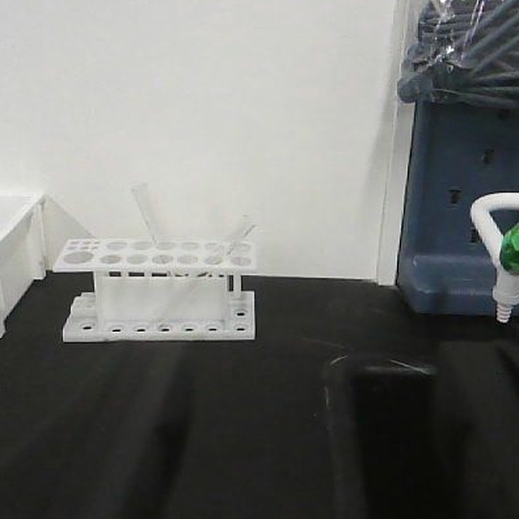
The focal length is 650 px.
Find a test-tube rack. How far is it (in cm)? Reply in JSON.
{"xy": [172, 287], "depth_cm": 76.8}
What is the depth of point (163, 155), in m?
0.837
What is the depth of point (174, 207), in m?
0.867
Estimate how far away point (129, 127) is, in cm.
81.9
